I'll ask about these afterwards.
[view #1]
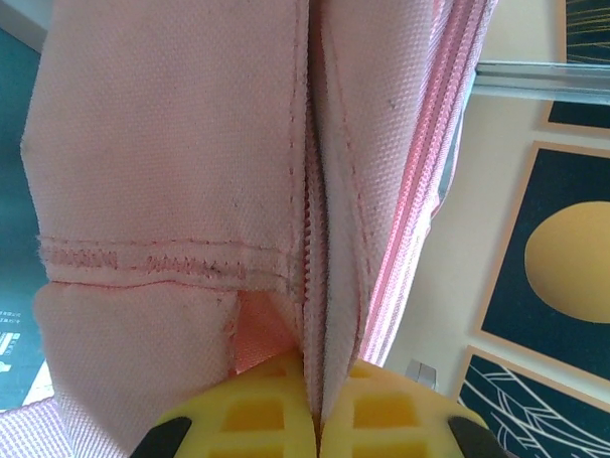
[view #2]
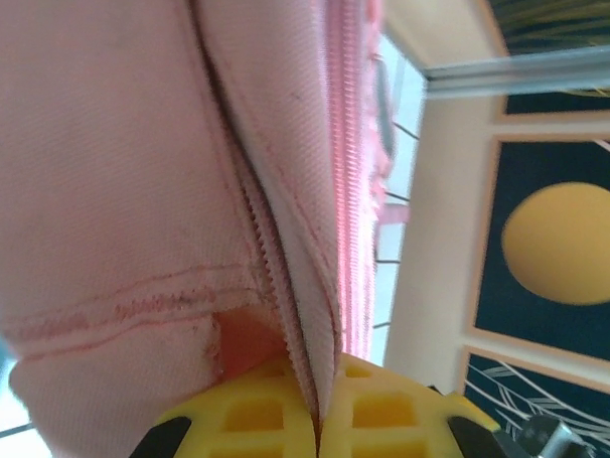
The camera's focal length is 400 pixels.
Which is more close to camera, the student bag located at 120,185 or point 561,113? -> the student bag located at 120,185
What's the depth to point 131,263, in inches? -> 3.8in
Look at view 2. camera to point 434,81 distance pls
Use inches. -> 27.1in
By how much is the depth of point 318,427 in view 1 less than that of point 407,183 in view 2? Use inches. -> 22.3in
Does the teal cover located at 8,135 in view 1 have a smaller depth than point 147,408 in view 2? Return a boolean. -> false
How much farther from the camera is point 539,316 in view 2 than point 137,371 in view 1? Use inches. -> 20.0in
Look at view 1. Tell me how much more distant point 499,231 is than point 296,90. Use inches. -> 22.5in
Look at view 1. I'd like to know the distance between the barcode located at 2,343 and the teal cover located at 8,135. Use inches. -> 3.6in
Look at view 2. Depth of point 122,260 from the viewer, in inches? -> 3.9in
